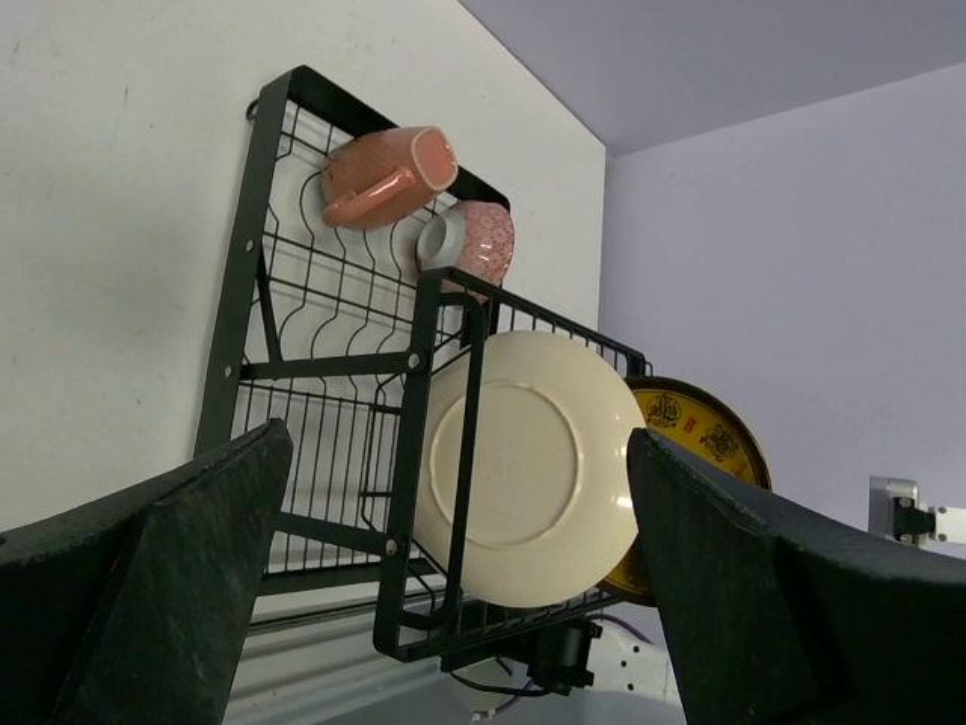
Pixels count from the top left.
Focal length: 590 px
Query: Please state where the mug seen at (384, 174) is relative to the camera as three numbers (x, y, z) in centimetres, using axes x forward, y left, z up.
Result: (48.4, 7.9, 15.7)
